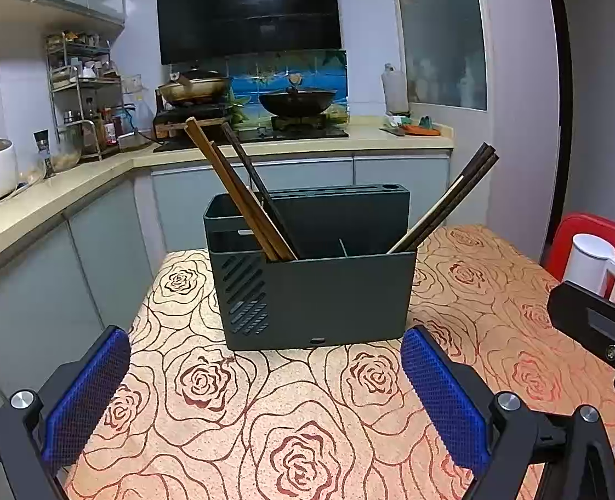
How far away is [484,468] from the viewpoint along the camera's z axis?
0.055 meters

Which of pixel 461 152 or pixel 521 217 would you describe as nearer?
pixel 521 217

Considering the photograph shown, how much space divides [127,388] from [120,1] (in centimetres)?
182.8

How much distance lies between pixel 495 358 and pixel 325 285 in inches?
8.72

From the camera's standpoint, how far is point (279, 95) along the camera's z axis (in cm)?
118.1

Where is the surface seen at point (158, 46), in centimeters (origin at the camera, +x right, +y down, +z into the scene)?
(-72.6, -103.3, 136.3)

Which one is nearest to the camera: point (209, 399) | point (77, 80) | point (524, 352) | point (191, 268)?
point (209, 399)

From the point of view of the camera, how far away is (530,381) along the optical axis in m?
0.294

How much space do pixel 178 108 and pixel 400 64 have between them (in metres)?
1.118

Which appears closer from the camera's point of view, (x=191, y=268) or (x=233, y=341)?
(x=233, y=341)

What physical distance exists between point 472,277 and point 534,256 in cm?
82.9

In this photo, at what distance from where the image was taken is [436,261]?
1.802 feet

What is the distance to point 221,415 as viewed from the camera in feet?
0.945

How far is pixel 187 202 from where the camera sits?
1.177 m

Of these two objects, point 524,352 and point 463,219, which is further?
point 463,219

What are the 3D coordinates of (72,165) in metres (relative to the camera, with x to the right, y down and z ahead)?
(-0.921, -0.333, 1.069)

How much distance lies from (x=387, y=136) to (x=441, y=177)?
0.853 ft

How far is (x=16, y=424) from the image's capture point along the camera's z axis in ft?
0.156

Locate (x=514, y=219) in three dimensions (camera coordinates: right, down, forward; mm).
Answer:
(714, -94, 995)

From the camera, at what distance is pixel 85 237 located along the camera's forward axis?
802 mm

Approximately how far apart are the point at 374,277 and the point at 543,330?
264 mm

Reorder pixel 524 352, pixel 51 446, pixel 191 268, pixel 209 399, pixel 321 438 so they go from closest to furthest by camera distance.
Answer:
1. pixel 51 446
2. pixel 321 438
3. pixel 209 399
4. pixel 524 352
5. pixel 191 268

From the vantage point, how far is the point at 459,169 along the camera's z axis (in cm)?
111.5
